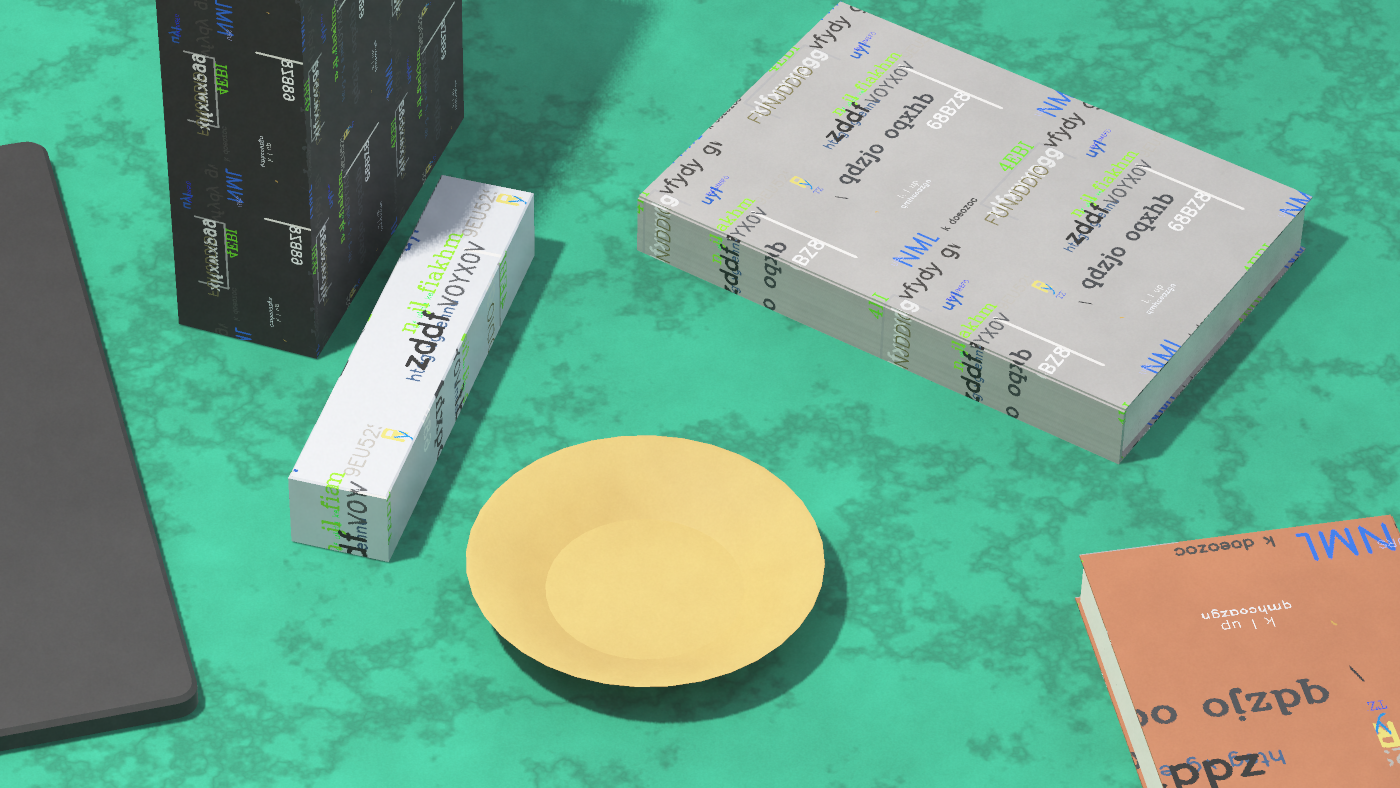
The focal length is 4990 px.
<question>Where along the depth axis is the book @ [975, 229], counting from the camera? Answer in a sentence.</question>
<answer>From the viewpoint of this photo, the book @ [975, 229] is 2.10 meters away.</answer>
<question>please estimate depth for pixel [2, 376]
Answer in a sentence.</question>
<answer>The camera sees pixel [2, 376] at a depth of 2.05 meters.</answer>
<question>How far does the plate @ [645, 561] lie from the point of view of this shot? Answer in a sentence.</question>
<answer>Seen from the camera, the plate @ [645, 561] lies at a depth of 1.99 meters.</answer>
<question>What's the z-distance of pixel [885, 35] from the camera? Answer in a sentence.</question>
<answer>From the viewpoint of this photo, pixel [885, 35] is 2.20 meters away.</answer>
<question>distance from camera to the box @ [412, 369]? Answer in a sentence.</question>
<answer>The picture puts the box @ [412, 369] at a depth of 2.02 meters.</answer>
<question>Work out how far pixel [69, 383] is from the camera's viewpoint. Answer in a sentence.</question>
<answer>From where the picture was taken, pixel [69, 383] is about 2.05 meters away.</answer>
<question>Camera distance of pixel [637, 233]? Answer in a sentence.</question>
<answer>The scene depth at pixel [637, 233] is 2.13 meters.</answer>
